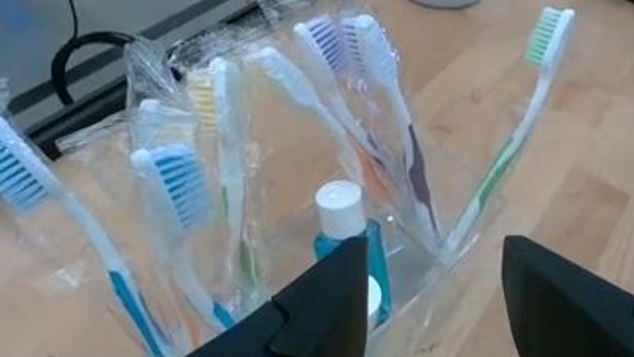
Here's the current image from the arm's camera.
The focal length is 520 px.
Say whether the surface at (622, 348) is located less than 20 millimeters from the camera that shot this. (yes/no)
No.
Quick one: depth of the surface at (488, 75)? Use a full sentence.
Relative to the camera, the surface at (488, 75) sits at a depth of 446 millimeters.
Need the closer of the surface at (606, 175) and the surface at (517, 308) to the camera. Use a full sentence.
In the comparison between the surface at (606, 175) and the surface at (517, 308), the closer to the camera is the surface at (517, 308).
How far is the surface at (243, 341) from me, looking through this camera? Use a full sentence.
The camera depth at the surface at (243, 341) is 65 millimeters.
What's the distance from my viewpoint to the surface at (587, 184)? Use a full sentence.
Relative to the camera, the surface at (587, 184) sits at a depth of 366 millimeters.
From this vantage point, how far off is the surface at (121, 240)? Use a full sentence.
In camera coordinates, the surface at (121, 240) has a depth of 346 millimeters.
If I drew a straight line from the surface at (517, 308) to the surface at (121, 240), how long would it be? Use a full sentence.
Measured in 3D, the distance from the surface at (517, 308) to the surface at (121, 240) is 300 millimeters.
